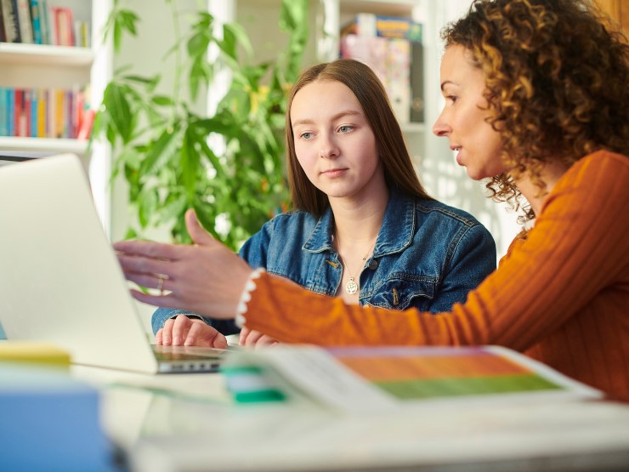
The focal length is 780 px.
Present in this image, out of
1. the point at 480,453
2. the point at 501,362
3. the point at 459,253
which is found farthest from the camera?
the point at 459,253

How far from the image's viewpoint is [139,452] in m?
0.47

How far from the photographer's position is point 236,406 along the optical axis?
608 millimetres

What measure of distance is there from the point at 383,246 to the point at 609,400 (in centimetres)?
98

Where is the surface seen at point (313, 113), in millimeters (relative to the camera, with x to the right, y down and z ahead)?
(-3, -262, 1675)

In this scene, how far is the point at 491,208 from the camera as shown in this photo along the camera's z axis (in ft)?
10.7

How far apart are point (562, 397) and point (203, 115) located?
10.6 ft

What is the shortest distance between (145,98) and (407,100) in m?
1.17

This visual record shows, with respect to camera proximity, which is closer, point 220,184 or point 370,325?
point 370,325

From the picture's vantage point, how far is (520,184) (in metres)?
1.17

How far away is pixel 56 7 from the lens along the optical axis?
139 inches

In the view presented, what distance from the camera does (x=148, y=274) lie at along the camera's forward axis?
89cm

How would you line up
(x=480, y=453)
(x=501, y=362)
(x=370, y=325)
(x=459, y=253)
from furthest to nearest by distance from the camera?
(x=459, y=253)
(x=370, y=325)
(x=501, y=362)
(x=480, y=453)

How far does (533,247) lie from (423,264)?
0.68m

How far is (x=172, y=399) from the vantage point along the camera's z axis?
696mm

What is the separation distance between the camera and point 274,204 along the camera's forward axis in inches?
119

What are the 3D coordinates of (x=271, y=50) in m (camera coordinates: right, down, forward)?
(-0.20, -0.87, 3.70)

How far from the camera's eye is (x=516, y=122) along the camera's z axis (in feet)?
3.56

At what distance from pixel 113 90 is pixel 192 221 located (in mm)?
2158

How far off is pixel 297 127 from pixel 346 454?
1314 millimetres

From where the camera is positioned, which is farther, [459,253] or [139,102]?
[139,102]

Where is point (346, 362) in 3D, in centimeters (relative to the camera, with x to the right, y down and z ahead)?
(3, 10, 64)

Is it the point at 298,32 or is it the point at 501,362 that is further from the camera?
the point at 298,32
